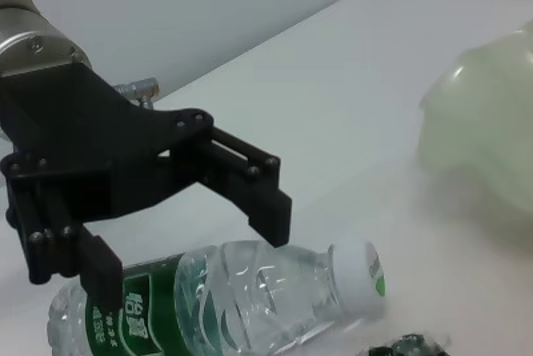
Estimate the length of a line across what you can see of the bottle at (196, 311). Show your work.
Real span ~ 17.9 cm
Opposite edges: (49, 343), (381, 272)
Apparent span = sqrt((381 - 49)**2 + (343 - 272)**2) = 340 px
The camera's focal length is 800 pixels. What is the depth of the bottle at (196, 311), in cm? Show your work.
Depth = focal length * real span / apparent span = 800 * 17.9 / 340 = 42.1 cm
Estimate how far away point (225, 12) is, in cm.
89.4
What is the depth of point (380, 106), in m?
0.62
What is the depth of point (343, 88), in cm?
68.8
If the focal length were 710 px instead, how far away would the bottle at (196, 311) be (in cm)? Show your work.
Depth = focal length * real span / apparent span = 710 * 17.9 / 340 = 37.4 cm
